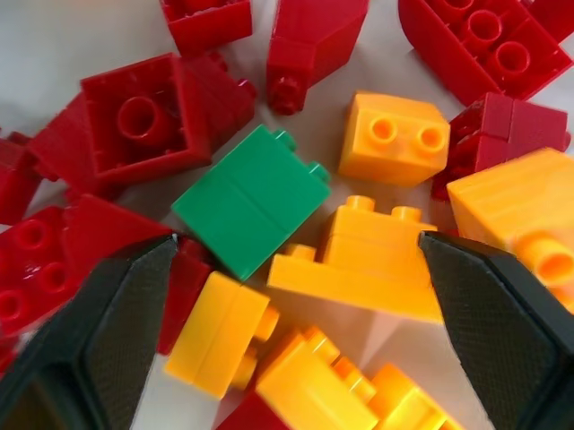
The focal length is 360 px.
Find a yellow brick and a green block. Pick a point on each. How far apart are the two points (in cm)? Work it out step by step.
Yellow brick: at (397, 136), depth ≈ 10.8 cm
Green block: at (246, 206), depth ≈ 10.5 cm
Offset across the image ≈ 5.1 cm
Depth offset = 10.8 - 10.5 = 0.3 cm
Straight-line distance = sqrt(offset across the image^2 + depth offset^2) = sqrt(5.1^2 + 0.3^2) = 5.1 cm
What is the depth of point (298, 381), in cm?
9.9
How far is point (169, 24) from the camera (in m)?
0.113
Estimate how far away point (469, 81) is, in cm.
12.4
